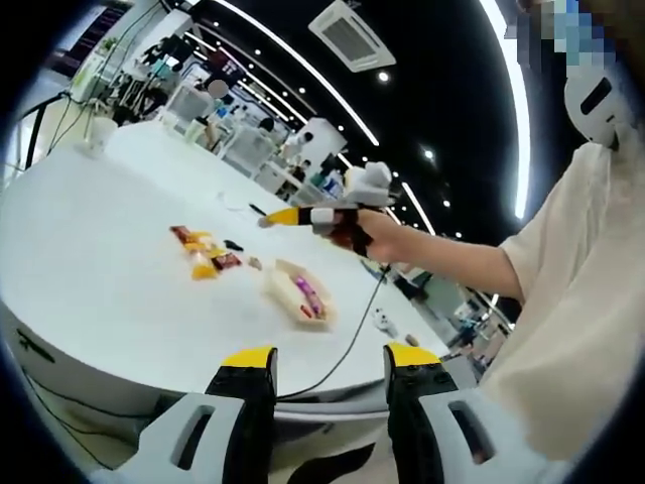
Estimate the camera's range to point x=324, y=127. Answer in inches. approx. 203.1 in
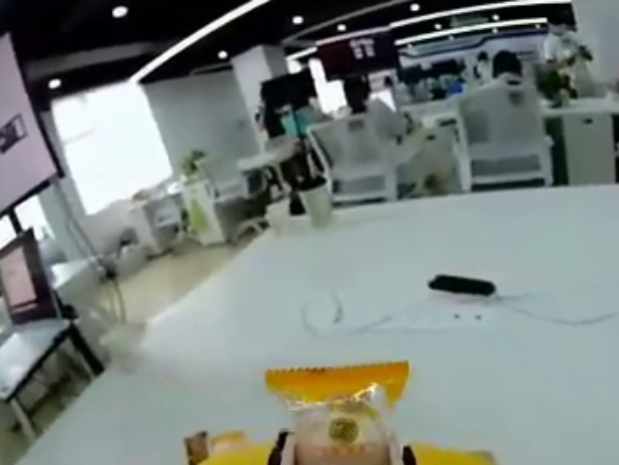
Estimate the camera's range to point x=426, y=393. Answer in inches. approx. 15.5 in
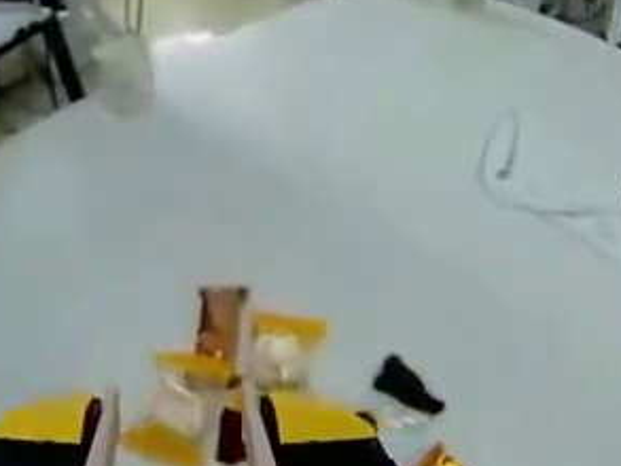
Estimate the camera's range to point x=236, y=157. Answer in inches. approx. 17.5 in
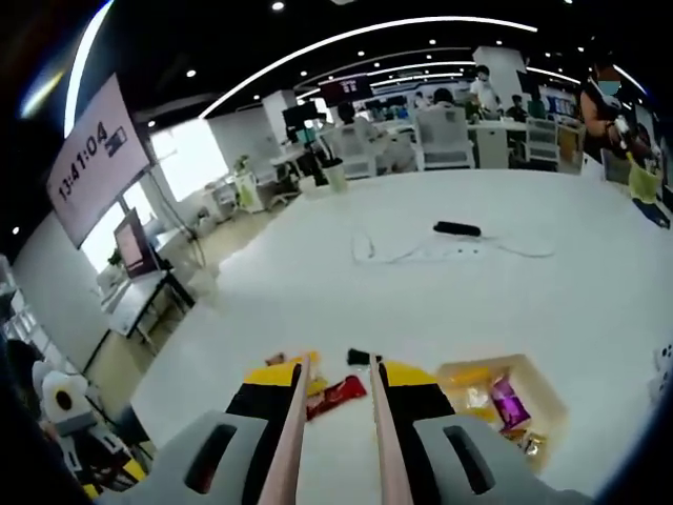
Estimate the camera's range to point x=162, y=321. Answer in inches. approx. 77.4 in
